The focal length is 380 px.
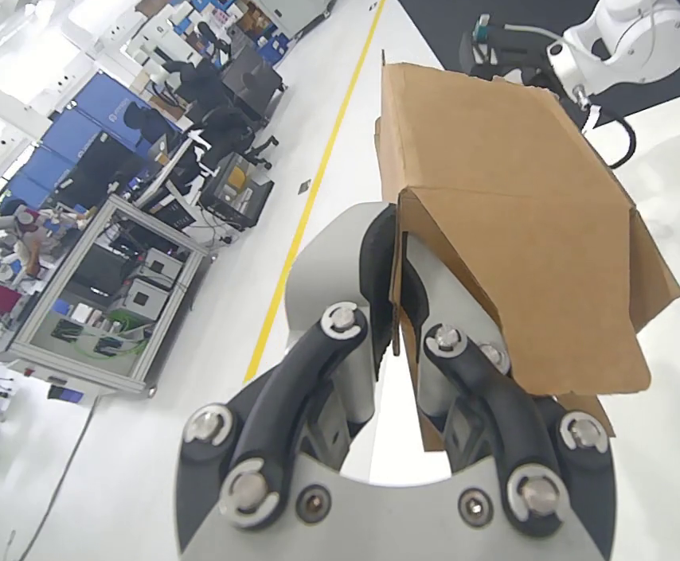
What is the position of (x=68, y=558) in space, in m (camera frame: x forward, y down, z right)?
(2.693, 1.800, -1.759)

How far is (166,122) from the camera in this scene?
3.83 metres

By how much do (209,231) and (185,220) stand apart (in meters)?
0.34

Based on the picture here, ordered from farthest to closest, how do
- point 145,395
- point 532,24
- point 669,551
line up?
1. point 145,395
2. point 532,24
3. point 669,551

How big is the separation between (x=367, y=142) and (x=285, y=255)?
36.69 inches

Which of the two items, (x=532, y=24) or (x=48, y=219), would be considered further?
(x=48, y=219)

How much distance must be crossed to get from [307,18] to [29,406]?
21.253ft

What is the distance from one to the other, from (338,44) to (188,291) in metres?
3.09

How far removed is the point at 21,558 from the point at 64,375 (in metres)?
1.87

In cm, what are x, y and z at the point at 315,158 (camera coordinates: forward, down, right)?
(294.8, -95.0, -19.4)

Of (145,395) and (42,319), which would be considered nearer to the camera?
(42,319)

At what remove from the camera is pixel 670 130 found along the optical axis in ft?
1.59

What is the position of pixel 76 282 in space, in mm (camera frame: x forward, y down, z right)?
(3177, 8, -2040)

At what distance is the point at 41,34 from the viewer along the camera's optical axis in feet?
20.92

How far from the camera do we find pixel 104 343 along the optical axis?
2.84 metres

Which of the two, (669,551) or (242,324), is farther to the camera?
(242,324)

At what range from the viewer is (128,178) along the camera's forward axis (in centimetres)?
293.0

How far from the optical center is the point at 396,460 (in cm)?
60.6

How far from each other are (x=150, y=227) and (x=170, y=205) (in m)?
0.25

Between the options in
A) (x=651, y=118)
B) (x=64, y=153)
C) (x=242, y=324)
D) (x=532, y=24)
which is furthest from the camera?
(x=64, y=153)

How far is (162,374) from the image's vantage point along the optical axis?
2979 mm

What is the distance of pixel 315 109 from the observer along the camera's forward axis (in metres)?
3.50

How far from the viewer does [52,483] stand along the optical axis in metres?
3.49
